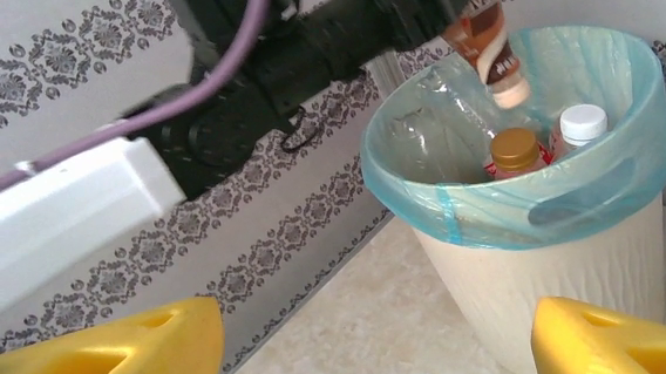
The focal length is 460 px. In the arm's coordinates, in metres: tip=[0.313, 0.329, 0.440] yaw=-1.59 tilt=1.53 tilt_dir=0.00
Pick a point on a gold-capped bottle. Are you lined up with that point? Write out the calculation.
Gold-capped bottle: pixel (514, 148)
Spot straight below the gripper: below the picture
Offset right in the picture: about 0.066 m
Offset up in the picture: about 0.280 m
Picture right, in the arm's axes = (cos(yaw), sin(yaw)) = (cos(-1.59), sin(-1.59)) = (-0.019, -1.000)
Picture up, in the arm's axes = (-sin(yaw), cos(yaw)) = (1.000, -0.019)
Move = offset right * picture right + offset up * picture up = 0.066 * (-0.019, -1.000) + 0.280 * (1.000, -0.019) = (0.279, -0.071) m
New position = tip + move = (0.313, 0.329) + (0.279, -0.071) = (0.592, 0.258) m
Distance to move = sqrt(0.279^2 + (-0.071)^2) = 0.288 m
Lined up (within 0.02 m)? 0.288 >= 0.02, so no
